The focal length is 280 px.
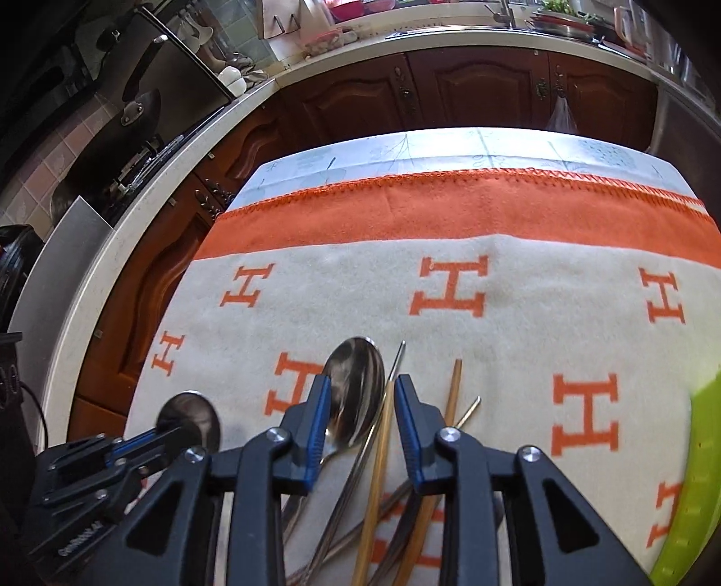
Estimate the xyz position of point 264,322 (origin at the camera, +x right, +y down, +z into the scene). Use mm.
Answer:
(-75, 10, 205)

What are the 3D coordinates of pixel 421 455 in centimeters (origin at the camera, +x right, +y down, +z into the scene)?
(1.8, 4.3, 7.4)

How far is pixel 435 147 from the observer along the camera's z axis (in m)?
0.263

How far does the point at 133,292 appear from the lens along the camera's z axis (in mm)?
300

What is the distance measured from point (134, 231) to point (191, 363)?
239 mm

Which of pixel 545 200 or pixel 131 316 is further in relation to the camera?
pixel 131 316

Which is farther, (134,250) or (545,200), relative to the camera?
(134,250)

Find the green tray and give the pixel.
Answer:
(694, 473)

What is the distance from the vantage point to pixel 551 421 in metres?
0.111

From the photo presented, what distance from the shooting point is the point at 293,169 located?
1.100ft

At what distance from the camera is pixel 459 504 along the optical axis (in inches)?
2.01

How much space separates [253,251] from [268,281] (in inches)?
2.13

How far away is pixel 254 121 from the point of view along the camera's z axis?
1.644 feet

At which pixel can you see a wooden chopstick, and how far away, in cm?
(376, 473), 12.5 cm

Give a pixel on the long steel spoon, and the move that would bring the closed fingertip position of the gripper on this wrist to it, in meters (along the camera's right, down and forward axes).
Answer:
(356, 383), offset (-0.004, 0.001, 0.007)

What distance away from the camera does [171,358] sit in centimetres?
22.6

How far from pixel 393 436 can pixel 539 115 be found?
0.815 m

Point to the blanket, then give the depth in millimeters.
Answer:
(518, 325), 142 millimeters

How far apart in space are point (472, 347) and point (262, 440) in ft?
0.391

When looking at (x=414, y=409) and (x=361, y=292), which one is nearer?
(x=414, y=409)

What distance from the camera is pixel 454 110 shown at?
551 millimetres
